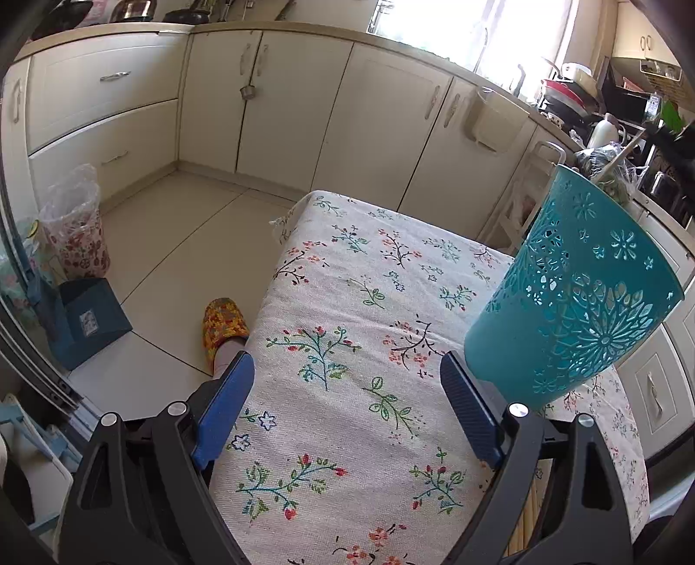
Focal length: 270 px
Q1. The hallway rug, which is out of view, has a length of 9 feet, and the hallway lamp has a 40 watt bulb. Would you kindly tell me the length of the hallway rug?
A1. 9 feet

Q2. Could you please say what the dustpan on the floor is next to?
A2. A bagged waste bin

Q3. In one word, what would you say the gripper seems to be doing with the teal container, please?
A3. Tilting

Q4. For this image, determine the depth of the patterned slipper at pixel (224, 324). [centimetres]
A4. 53

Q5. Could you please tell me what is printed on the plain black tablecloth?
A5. It's white, with floral sprigs.

Q6. Measured from the camera, is point (301, 230) farther than point (362, 217)? Answer yes or no.
A6. No.

Q7. If I'm looking through this camera, how far away is the floral tablecloth at pixel (348, 270), in centimetres?
A7. 22

